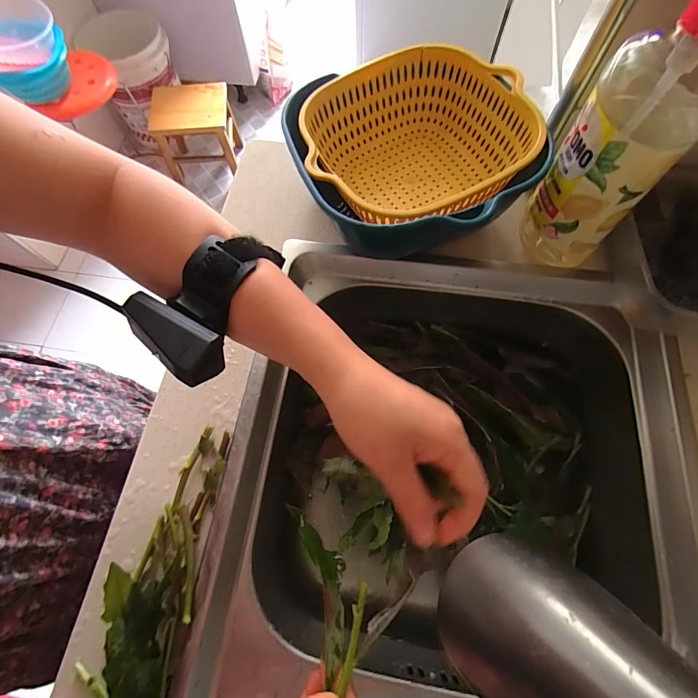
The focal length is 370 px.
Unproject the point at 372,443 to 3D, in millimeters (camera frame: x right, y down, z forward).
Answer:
(13, 54, 214)

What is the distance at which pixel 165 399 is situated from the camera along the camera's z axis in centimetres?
38.8

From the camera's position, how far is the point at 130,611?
30.7 cm

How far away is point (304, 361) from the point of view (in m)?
0.230

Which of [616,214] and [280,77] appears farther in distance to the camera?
[280,77]

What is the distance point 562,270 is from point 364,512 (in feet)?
1.170

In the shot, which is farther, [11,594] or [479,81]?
[479,81]

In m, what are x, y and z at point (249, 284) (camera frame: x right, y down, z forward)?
(-0.063, -0.041, 0.233)

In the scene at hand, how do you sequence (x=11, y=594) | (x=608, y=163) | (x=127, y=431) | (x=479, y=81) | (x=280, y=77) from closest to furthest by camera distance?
(x=608, y=163) → (x=11, y=594) → (x=479, y=81) → (x=127, y=431) → (x=280, y=77)

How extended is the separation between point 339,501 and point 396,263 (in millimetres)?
287

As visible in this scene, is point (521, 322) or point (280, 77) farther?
point (280, 77)

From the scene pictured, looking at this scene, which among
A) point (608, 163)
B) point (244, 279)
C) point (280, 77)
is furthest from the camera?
point (280, 77)

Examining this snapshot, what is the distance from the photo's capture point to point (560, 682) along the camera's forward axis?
0.307 ft

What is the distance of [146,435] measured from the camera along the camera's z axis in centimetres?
37.3

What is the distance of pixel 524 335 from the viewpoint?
499mm

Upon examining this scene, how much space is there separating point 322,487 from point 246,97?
190.3 centimetres

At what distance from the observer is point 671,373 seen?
0.388m

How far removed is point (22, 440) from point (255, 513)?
0.227 metres

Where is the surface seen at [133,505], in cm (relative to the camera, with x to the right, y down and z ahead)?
(-20.4, 14.8, 35.0)

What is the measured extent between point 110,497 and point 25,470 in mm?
132

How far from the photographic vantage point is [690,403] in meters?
0.384

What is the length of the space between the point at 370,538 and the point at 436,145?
0.493 metres

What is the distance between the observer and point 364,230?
0.352 metres
